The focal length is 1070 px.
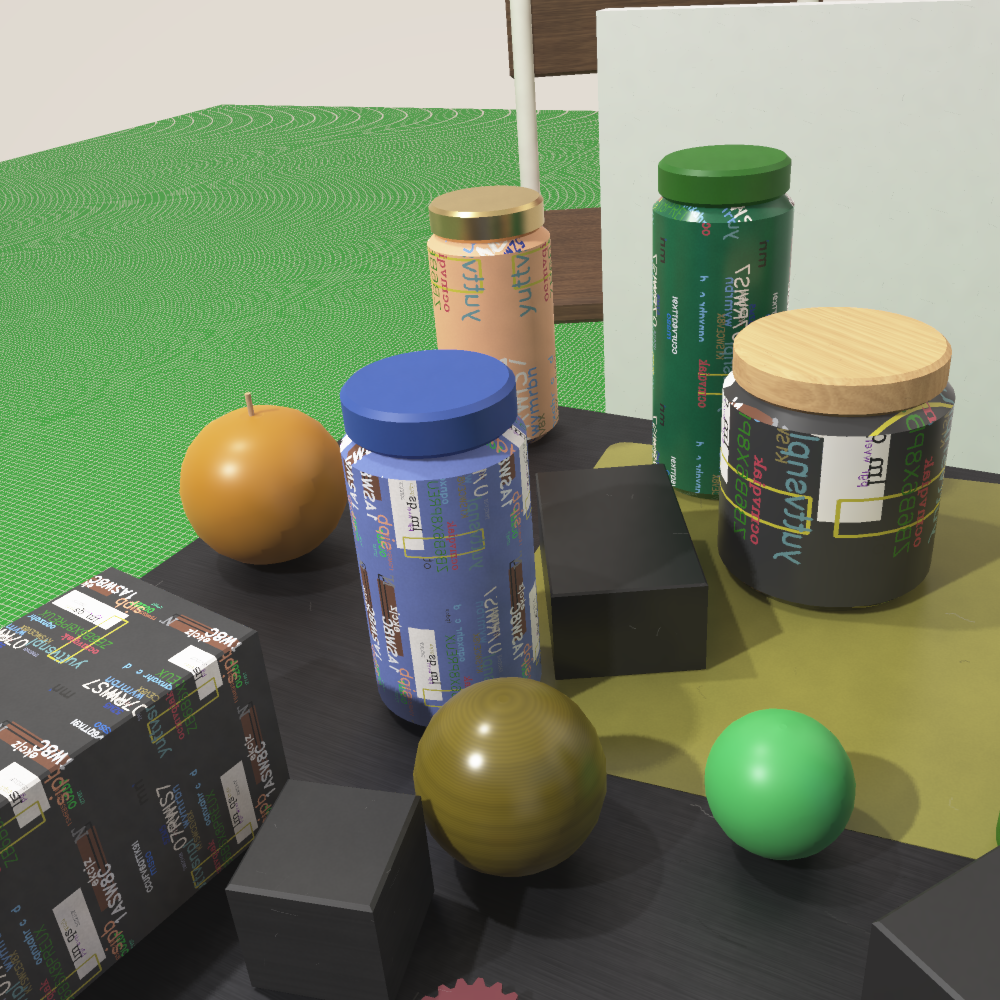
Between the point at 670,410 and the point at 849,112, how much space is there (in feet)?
1.262

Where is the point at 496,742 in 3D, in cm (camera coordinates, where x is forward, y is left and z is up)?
(29.0, 0.1, -6.6)

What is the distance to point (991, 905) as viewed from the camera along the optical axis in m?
0.192

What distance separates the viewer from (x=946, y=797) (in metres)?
0.332

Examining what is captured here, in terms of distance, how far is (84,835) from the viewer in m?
0.279

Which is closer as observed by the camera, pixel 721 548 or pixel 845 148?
pixel 721 548

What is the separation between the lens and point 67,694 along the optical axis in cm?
29.2

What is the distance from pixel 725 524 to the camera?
1.429 ft

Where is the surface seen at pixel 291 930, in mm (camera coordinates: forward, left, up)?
(273, 53, -110)

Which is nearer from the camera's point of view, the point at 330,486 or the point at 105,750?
the point at 105,750

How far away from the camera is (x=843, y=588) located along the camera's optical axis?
0.409 meters

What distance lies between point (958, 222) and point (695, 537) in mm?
415

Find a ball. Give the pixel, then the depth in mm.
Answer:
(780, 784), 293 mm

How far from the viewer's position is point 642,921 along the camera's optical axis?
0.300m

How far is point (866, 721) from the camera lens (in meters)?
0.365

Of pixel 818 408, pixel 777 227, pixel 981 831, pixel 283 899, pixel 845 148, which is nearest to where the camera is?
pixel 283 899

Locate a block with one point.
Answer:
[619, 574]

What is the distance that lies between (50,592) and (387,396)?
1.447m

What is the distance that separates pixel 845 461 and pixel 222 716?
230 mm
